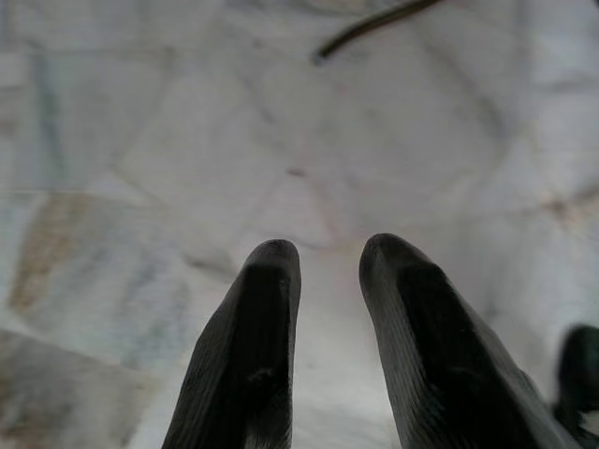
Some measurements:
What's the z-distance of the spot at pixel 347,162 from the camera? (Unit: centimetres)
Maybe 79.5 cm.
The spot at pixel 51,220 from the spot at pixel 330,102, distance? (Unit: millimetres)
Around 682 mm, point to point.
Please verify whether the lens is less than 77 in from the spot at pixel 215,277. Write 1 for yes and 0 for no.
1
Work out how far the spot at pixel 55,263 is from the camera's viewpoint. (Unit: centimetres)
Depth: 84.9 cm.
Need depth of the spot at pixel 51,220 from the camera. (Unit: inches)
Somewhere near 33.8 in.
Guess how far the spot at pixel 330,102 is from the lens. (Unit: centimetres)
It's roughly 81.0 cm from the lens.
